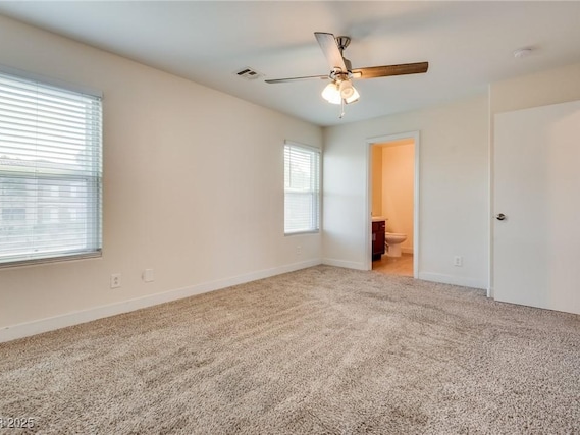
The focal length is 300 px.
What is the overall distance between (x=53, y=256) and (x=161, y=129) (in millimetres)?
1529

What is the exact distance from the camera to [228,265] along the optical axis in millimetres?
3919

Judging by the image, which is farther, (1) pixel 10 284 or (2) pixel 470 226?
(2) pixel 470 226

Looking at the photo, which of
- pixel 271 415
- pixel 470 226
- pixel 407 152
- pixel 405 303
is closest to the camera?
pixel 271 415

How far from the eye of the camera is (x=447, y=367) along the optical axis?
1.88 m

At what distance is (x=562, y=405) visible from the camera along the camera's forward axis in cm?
150

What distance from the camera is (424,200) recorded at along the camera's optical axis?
4213mm

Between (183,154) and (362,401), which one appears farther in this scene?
(183,154)

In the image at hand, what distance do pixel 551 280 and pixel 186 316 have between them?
11.8ft

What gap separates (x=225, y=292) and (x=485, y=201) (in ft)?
11.2

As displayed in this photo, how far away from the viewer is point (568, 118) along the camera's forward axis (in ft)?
9.19

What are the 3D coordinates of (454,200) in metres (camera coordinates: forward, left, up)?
(3.95, -2.20, 0.23)

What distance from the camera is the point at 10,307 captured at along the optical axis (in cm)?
239

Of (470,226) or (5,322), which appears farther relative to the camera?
(470,226)

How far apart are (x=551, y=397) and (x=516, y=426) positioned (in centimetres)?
41

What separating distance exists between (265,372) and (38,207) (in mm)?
2233

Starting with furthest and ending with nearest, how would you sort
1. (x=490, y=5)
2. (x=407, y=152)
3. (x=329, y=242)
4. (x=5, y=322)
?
(x=407, y=152)
(x=329, y=242)
(x=5, y=322)
(x=490, y=5)

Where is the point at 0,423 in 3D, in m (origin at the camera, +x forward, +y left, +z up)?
(1.48, 1.36, -0.97)

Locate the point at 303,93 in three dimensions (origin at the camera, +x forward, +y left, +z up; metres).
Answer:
(3.71, -0.17, 1.53)

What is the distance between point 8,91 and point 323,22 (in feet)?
8.00

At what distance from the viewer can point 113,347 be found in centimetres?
225

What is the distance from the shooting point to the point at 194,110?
3.52 metres

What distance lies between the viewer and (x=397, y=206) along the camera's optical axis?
6.72 metres
